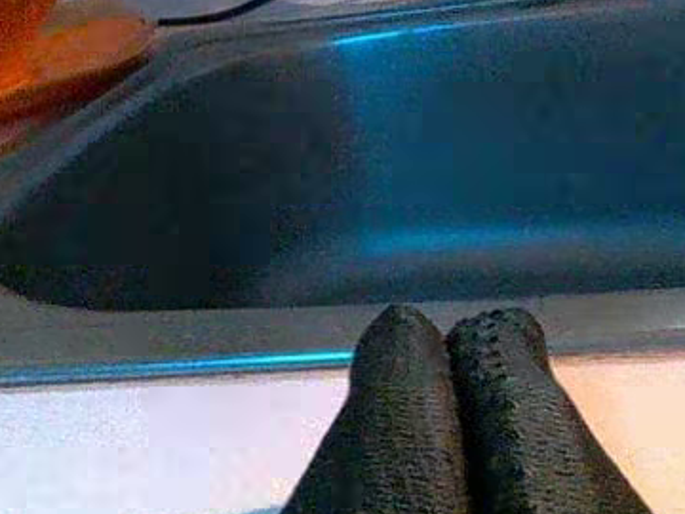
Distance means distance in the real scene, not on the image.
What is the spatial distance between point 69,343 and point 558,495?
137 mm

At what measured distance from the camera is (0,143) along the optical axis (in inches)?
14.47

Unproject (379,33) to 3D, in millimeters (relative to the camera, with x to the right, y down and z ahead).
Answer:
(25, -142, 484)

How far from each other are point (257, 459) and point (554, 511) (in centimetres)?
7.8

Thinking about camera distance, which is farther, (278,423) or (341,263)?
(341,263)

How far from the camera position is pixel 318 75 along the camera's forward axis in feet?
1.617

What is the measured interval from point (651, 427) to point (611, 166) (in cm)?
38.6

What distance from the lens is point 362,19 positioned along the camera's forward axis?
19.72 inches

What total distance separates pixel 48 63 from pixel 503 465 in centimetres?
46.6

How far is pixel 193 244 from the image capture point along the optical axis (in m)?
0.441

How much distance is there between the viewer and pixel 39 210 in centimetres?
31.7

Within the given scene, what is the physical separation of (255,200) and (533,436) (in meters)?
0.430

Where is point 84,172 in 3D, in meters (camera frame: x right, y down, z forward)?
(-0.118, -0.039, 0.360)

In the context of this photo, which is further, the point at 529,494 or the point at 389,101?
the point at 389,101

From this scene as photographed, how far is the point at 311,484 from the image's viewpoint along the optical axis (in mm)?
69

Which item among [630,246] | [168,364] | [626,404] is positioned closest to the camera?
[626,404]

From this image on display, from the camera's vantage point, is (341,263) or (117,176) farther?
(341,263)

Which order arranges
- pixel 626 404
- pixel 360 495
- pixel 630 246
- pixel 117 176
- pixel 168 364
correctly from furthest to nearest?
1. pixel 630 246
2. pixel 117 176
3. pixel 168 364
4. pixel 626 404
5. pixel 360 495

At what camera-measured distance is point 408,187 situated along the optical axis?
510 millimetres

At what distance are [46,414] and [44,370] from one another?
0.015m

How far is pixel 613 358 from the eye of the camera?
0.136m

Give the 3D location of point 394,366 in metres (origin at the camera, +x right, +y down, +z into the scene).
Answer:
(0.006, 0.011, 0.079)

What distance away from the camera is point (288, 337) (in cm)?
16.0
